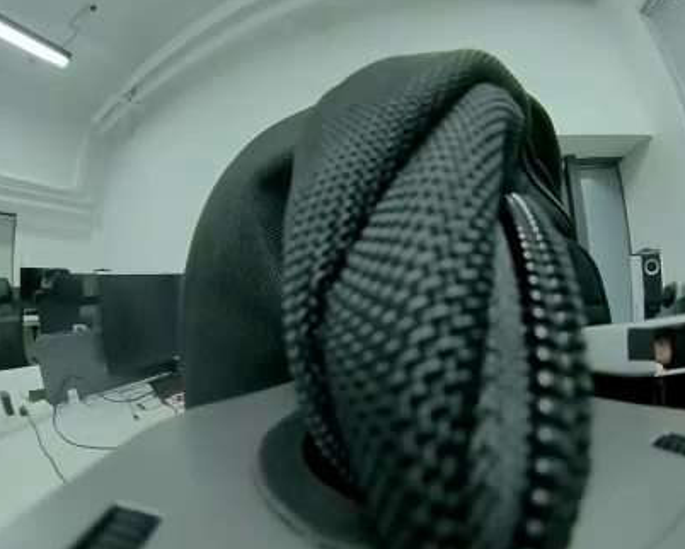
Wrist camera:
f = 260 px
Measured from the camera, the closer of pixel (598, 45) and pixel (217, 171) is pixel (598, 45).
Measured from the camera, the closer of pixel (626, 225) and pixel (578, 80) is pixel (578, 80).
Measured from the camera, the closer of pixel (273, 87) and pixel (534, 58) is pixel (534, 58).
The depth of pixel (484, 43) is 88.6cm.
